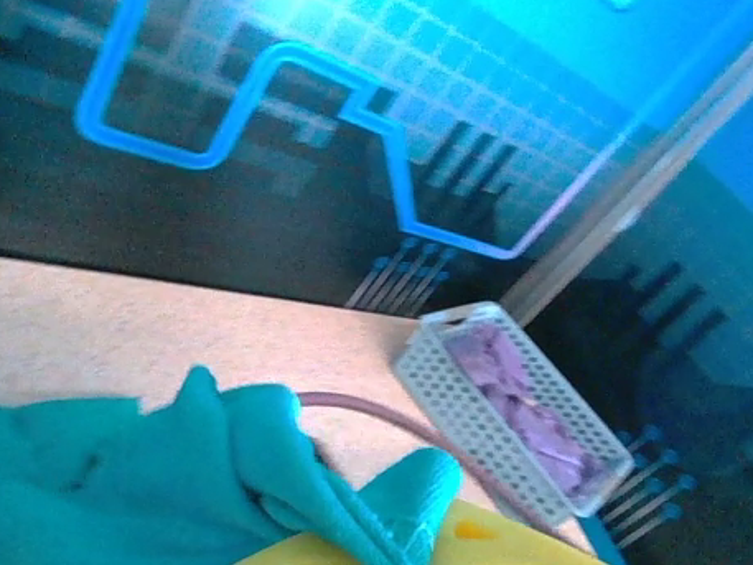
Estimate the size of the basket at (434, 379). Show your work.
Real span ≈ 29.8 cm
Edge pixels: (425, 316), (594, 510)
Span in pixels = √((594 - 425)² + (510 - 316)²) = 257 px
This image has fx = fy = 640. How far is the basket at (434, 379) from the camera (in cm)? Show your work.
Depth = focal length · real span / span in pixels = 640 · 29.8 / 257 = 74.2 cm
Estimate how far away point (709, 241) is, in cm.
81.9
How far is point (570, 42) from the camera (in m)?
0.681
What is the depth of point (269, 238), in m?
0.707
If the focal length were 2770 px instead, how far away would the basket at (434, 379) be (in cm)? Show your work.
Depth = focal length · real span / span in pixels = 2770 · 29.8 / 257 = 321.2 cm
